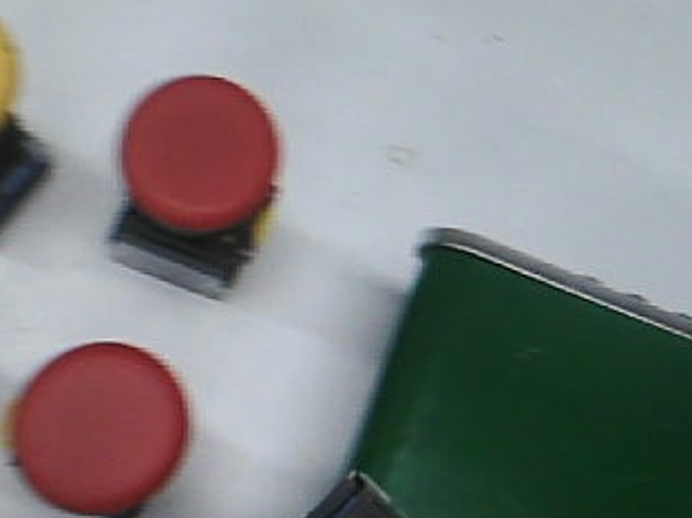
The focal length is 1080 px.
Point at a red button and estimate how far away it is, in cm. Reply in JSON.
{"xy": [200, 140], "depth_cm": 25.6}
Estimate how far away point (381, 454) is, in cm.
25.9
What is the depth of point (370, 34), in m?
0.350
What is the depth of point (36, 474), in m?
0.234
